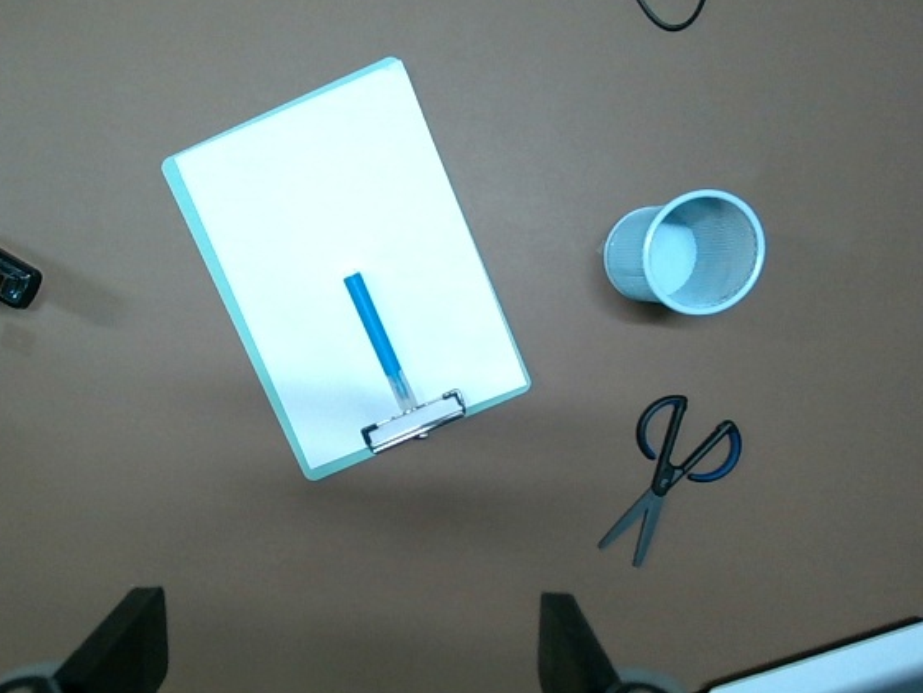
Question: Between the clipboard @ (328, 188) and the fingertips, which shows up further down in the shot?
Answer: the fingertips

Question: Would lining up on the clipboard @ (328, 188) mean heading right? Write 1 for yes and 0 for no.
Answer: 0

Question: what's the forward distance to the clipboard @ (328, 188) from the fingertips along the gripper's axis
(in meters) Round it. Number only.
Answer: 0.40

